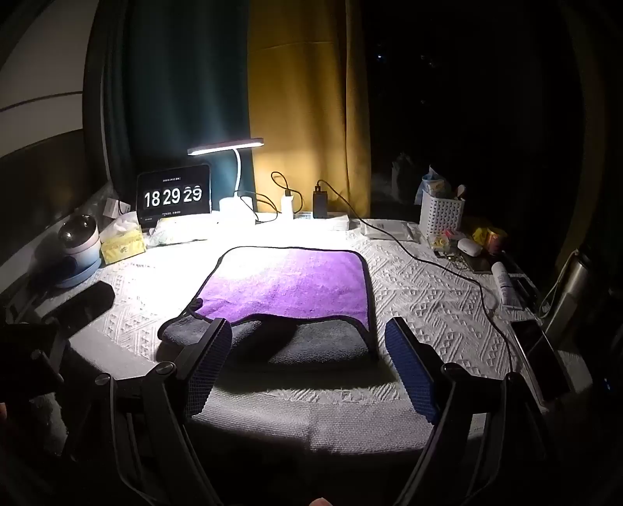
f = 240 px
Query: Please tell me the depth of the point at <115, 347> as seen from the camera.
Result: about 25.8 centimetres
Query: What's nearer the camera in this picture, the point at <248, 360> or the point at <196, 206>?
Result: the point at <248, 360>
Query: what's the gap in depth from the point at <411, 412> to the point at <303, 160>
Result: about 40.0 centimetres
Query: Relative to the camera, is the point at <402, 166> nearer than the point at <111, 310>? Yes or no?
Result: no
